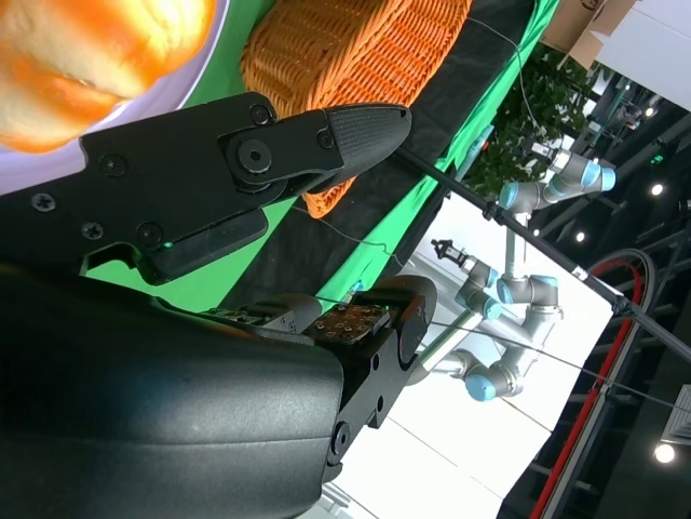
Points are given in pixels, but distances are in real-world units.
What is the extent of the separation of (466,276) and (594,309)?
0.95 meters

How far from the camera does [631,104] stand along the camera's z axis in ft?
15.17

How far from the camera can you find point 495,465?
1.87 metres

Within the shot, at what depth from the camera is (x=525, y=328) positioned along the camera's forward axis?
68.66 inches

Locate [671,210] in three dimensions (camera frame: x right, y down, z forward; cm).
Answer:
(317.2, -47.9, 410.2)

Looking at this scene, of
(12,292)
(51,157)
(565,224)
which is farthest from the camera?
(565,224)

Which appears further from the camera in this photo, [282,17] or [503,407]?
[503,407]

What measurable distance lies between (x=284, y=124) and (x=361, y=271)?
0.94m

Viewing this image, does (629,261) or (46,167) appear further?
(629,261)

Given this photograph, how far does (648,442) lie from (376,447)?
2112mm

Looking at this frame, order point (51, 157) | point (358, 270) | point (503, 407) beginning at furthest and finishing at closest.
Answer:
point (503, 407), point (358, 270), point (51, 157)

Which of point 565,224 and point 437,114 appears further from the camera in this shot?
point 565,224

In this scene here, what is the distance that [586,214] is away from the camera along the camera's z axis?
482.2cm

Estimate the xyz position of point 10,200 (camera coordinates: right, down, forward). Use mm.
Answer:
(-50, -9, 61)

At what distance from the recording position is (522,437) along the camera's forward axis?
1.86 meters

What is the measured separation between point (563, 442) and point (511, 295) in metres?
2.74

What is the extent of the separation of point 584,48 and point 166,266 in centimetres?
275.6

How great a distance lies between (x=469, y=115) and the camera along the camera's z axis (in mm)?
1030

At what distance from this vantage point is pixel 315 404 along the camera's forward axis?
72mm

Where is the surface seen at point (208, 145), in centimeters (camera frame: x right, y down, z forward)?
(-2.6, -2.1, 7.8)

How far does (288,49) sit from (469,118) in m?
0.85

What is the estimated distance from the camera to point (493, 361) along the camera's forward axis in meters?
1.77

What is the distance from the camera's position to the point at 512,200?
165.4 centimetres
